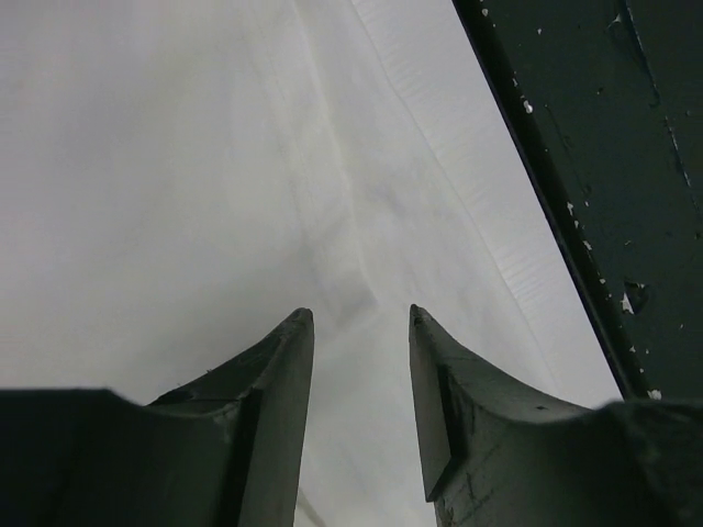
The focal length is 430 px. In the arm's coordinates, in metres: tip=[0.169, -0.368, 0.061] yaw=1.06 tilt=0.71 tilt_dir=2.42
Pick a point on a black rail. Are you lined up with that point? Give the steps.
Black rail: at (615, 165)
Where the gripper would land if it went straight down: (343, 290)
Error right in the image ≈ 0.138 m
Error up in the image ≈ 0.056 m
Image right, in the arm's axes = (cos(yaw), sin(yaw)) = (cos(1.06), sin(1.06)) = (0.489, 0.872)
Image up, in the arm's axes = (-sin(yaw), cos(yaw)) = (-0.872, 0.489)
Move = error right · image right + error up · image up = 0.138 · (0.489, 0.872) + 0.056 · (-0.872, 0.489) = (0.019, 0.148) m
Goal = tip + move = (0.169, -0.368) + (0.019, 0.148) = (0.188, -0.220) m
Length of the move = √(0.019² + 0.148²) = 0.149 m
Lined up (within 0.02 m)? 0.149 ≥ 0.02, so no
